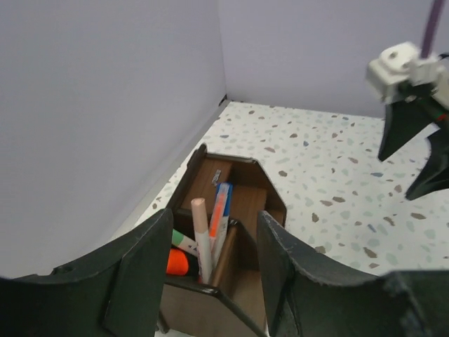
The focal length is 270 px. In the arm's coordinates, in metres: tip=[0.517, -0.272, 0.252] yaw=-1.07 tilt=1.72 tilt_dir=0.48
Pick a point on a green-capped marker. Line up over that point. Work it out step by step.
Green-capped marker: pixel (182, 243)
Where the gripper would land: below the image
Error right in the image ≈ -0.049 m
Error up in the image ≈ 0.064 m
Image right, in the arm's axes = (cos(yaw), sin(yaw)) = (cos(-1.07), sin(-1.07)) = (0.480, -0.877)
Image up, in the arm's axes = (-sin(yaw), cos(yaw)) = (0.877, 0.480)
Move = error right × image right + error up × image up = -0.049 × (0.480, -0.877) + 0.064 × (0.877, 0.480) = (0.033, 0.074) m
Goal = tip + move = (0.517, -0.272) + (0.033, 0.074) = (0.550, -0.198) m
Distance to move = √(0.033² + 0.074²) = 0.081 m
Lined up already (within 0.02 m)? 0.081 ≥ 0.02, so no
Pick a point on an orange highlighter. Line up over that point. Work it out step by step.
Orange highlighter: pixel (177, 263)
Where the gripper would land: below the image
Error right in the image ≈ -0.053 m
Error up in the image ≈ 0.046 m
Image right, in the arm's axes = (cos(yaw), sin(yaw)) = (cos(-1.07), sin(-1.07)) = (0.480, -0.877)
Image up, in the arm's axes = (-sin(yaw), cos(yaw)) = (0.877, 0.480)
Move = error right × image right + error up × image up = -0.053 × (0.480, -0.877) + 0.046 × (0.877, 0.480) = (0.015, 0.069) m
Goal = tip + move = (0.517, -0.272) + (0.015, 0.069) = (0.532, -0.203) m
Distance to move = √(0.015² + 0.069²) = 0.071 m
Lined up already (within 0.02 m)? 0.071 ≥ 0.02, so no
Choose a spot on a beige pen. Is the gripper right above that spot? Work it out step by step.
Beige pen: pixel (200, 235)
Where the gripper would land: below the image
Error right in the image ≈ -0.027 m
Error up in the image ≈ 0.058 m
Image right, in the arm's axes = (cos(yaw), sin(yaw)) = (cos(-1.07), sin(-1.07)) = (0.480, -0.877)
Image up, in the arm's axes = (-sin(yaw), cos(yaw)) = (0.877, 0.480)
Move = error right × image right + error up × image up = -0.027 × (0.480, -0.877) + 0.058 × (0.877, 0.480) = (0.038, 0.052) m
Goal = tip + move = (0.517, -0.272) + (0.038, 0.052) = (0.555, -0.220) m
Distance to move = √(0.038² + 0.052²) = 0.064 m
Lined up (within 0.02 m)? 0.064 ≥ 0.02, so no
